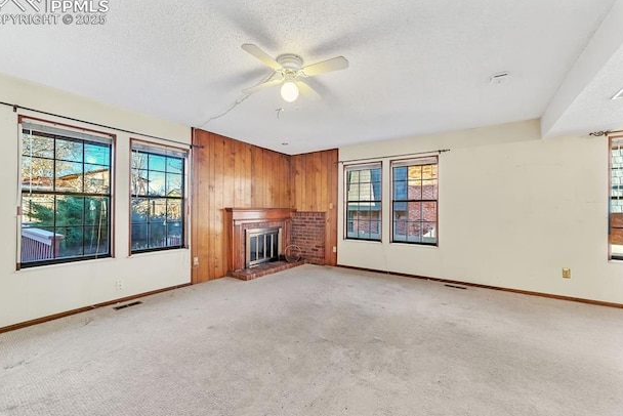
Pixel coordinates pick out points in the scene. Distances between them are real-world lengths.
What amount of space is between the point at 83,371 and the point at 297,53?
295 cm

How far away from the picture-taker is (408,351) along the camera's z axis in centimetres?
229

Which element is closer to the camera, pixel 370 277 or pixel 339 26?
pixel 339 26

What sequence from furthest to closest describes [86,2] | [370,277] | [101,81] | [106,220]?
[370,277], [106,220], [101,81], [86,2]

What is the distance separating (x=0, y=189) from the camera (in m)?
2.55

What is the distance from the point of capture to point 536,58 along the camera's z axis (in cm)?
230

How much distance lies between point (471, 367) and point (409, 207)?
3.16 meters

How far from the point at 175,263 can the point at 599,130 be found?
601cm

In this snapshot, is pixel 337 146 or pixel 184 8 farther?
pixel 337 146

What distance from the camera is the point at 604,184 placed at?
11.4 ft

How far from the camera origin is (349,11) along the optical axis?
175 centimetres

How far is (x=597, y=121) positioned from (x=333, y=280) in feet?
12.8

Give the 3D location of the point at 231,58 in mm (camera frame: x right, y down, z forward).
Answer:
(-697, -1289, 2296)

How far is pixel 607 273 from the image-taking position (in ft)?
11.3

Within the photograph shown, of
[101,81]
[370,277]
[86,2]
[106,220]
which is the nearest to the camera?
[86,2]

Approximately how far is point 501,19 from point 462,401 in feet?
8.31

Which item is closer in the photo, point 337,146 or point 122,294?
point 122,294

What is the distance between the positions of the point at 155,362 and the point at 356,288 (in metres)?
2.78

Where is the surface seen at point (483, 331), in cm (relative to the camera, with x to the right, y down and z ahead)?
(171, 123, 269)

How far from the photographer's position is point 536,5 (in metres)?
1.70

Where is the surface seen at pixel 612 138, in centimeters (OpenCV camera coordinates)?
(383, -88, 345)

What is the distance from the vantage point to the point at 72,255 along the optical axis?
122 inches

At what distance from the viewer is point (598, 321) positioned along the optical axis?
2953mm
